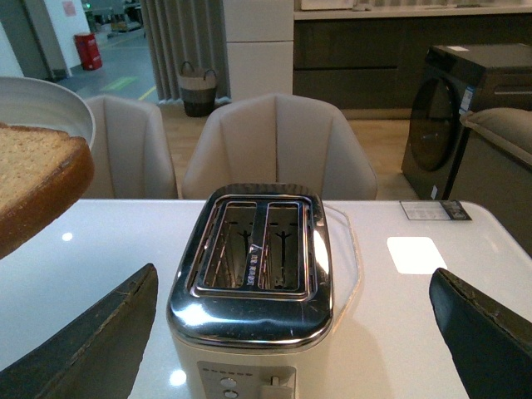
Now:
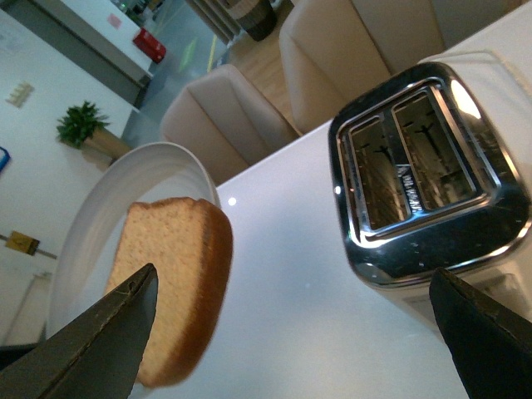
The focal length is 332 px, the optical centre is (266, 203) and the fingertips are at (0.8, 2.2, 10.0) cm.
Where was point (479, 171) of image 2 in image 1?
[307, 276]
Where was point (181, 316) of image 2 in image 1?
out of view
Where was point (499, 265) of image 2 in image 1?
[288, 354]
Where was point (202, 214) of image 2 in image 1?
[73, 147]
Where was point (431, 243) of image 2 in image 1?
[248, 313]
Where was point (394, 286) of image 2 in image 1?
[197, 342]
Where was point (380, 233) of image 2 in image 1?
[209, 290]
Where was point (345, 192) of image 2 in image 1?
[198, 246]
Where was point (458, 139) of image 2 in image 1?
[304, 249]
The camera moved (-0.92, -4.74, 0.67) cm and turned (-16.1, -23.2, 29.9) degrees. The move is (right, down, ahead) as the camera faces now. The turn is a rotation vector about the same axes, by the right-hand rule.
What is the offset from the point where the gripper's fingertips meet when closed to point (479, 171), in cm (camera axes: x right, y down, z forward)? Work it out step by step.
Same point in image 1: (307, 276)
Lens distortion: small
Corrected for the turn = (307, 276) rotated by (16.1, 23.2, -29.9) degrees = (464, 115)
Parallax in y = 115 - 171 = -56 px
Pixels from centre = 115 - 203 = -88 px
Depth = (focal length * move down - pixels from centre * move ahead) / parallax = (332 * (-4.74) - (-88) * 0.67) / (-56) = (-1573.68 - (-58.96)) / (-56) = -1514.72 / (-56) = 27.0 cm
Right of the camera ≈ 17.5 cm
Down from the camera ≈ -2.6 cm
Offset = (right, down, depth) - fingertips = (17.5, -2.6, 27.0) - (0.8, 2.2, 10.0) = (16.7, -4.8, 17.0) cm
Would the fingertips close on that exact spot? no
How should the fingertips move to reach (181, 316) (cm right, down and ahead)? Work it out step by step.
Same point in image 1: out of view, so can't triangulate
Depth ≈ 16.5 cm
Right of the camera = (x - centre x) * depth / focal length = (181 - 266) * 16.5 / 332 = -4.2 cm
Down from the camera = (y - centre y) * depth / focal length = (316 - 203) * 16.5 / 332 = 5.6 cm
Offset = (right, down, depth) - fingertips = (-4.2, 5.6, 16.5) - (0.8, 2.2, 10.0) = (-5.0, 3.4, 6.5) cm
Would the fingertips close on that exact spot? no
